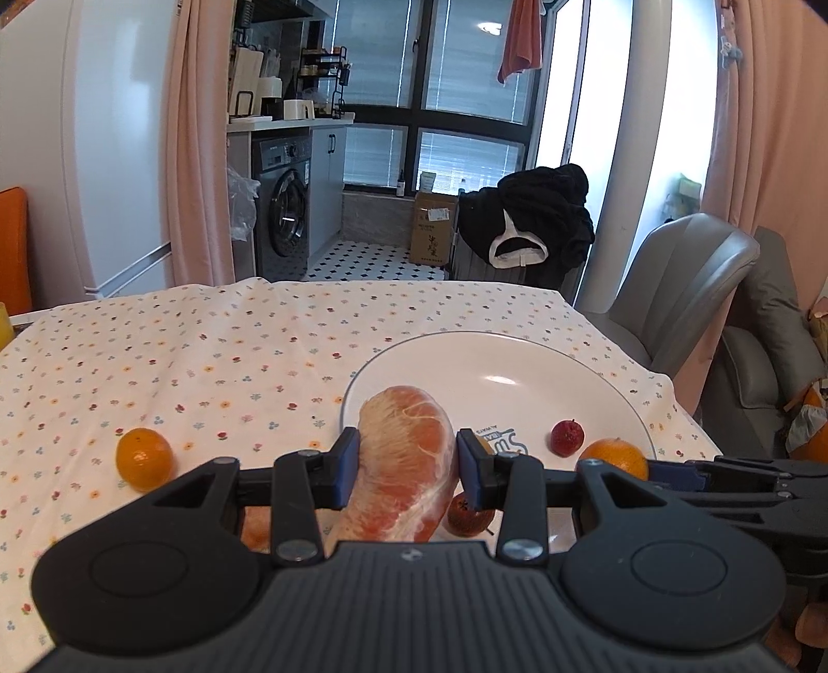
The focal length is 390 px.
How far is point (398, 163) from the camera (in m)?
2.514
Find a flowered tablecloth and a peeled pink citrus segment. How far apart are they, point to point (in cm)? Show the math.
Flowered tablecloth: pixel (207, 352), depth ≈ 30.6 cm
Peeled pink citrus segment: pixel (404, 440), depth ≈ 12.8 cm
Difference in the image plane ≈ 17.8 cm
Depth difference = 30.6 − 12.8 = 17.8 cm
Distance = √(difference in the image plane² + depth difference²) = √(17.8² + 17.8²) = 25.2 cm
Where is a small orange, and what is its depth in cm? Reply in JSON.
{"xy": [144, 458], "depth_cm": 17.7}
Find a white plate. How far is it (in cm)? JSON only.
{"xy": [497, 373], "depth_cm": 29.8}
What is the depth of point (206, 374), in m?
0.285
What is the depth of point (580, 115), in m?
1.428
